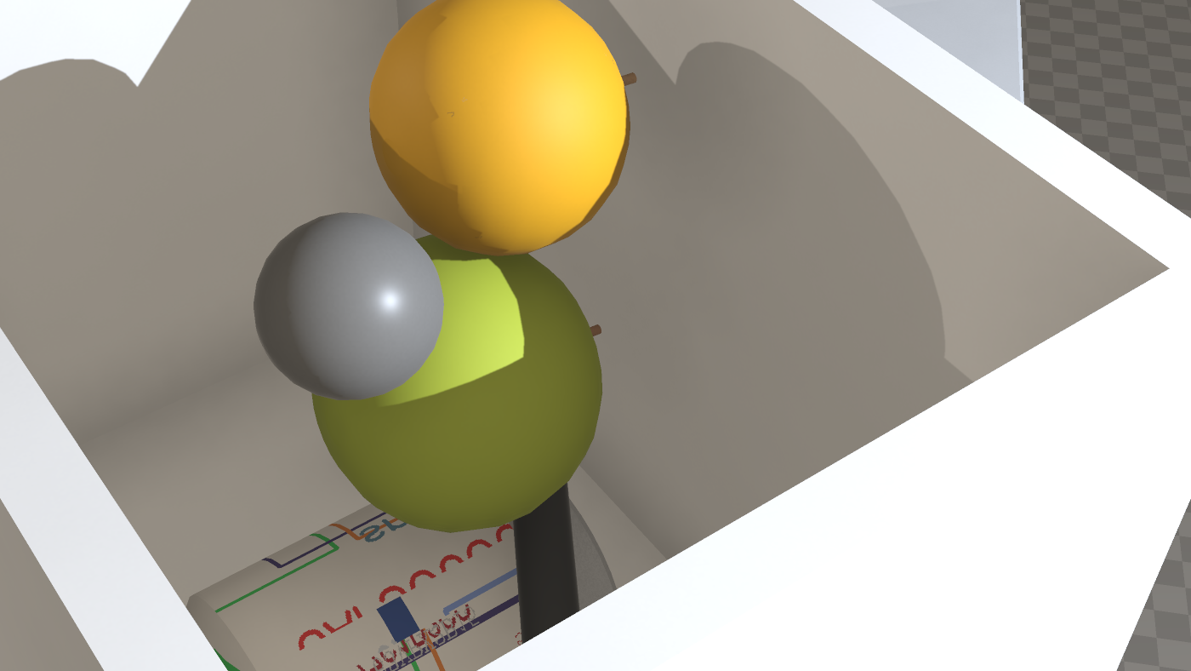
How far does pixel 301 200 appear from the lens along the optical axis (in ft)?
1.758

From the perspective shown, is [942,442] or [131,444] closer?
[942,442]

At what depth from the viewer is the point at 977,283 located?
33.5cm

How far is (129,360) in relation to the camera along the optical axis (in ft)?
1.746

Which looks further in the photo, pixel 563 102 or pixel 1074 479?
pixel 563 102

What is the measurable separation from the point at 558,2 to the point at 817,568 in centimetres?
17.0

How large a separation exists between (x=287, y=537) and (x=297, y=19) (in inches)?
6.26

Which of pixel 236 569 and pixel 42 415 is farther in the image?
pixel 236 569

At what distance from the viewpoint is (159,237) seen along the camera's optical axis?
509 millimetres

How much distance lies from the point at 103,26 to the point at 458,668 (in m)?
0.200

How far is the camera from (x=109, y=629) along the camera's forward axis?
0.231 m

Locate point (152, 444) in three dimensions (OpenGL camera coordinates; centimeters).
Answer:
(-14.5, -3.6, -54.2)

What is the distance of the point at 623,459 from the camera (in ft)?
1.673

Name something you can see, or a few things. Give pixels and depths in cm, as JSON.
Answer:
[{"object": "ball", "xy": [348, 306], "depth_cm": 33.2}]

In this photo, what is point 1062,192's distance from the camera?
30.4cm

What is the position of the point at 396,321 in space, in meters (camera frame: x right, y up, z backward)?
(-0.040, 0.003, -0.336)

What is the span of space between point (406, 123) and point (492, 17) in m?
0.029

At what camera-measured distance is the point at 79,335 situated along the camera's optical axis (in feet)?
1.684
